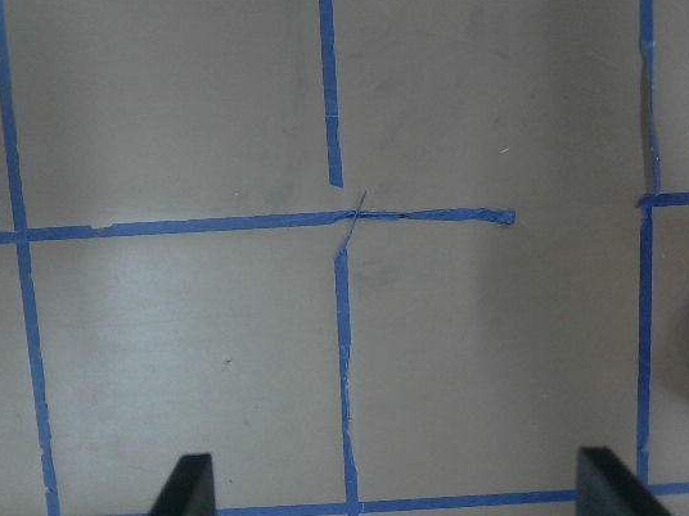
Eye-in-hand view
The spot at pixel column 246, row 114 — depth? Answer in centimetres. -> 44.2cm
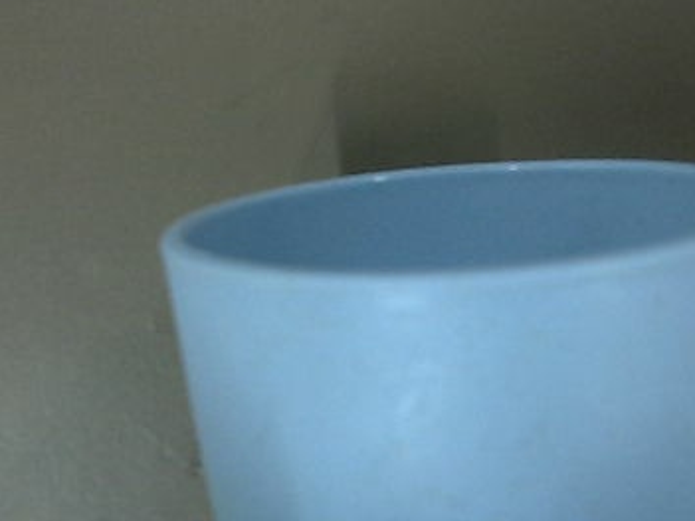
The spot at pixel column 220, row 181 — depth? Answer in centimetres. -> 16.4cm
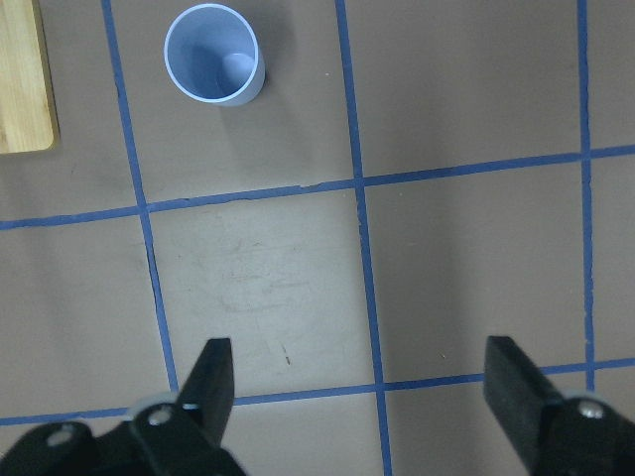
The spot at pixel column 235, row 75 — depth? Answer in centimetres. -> 48.4cm
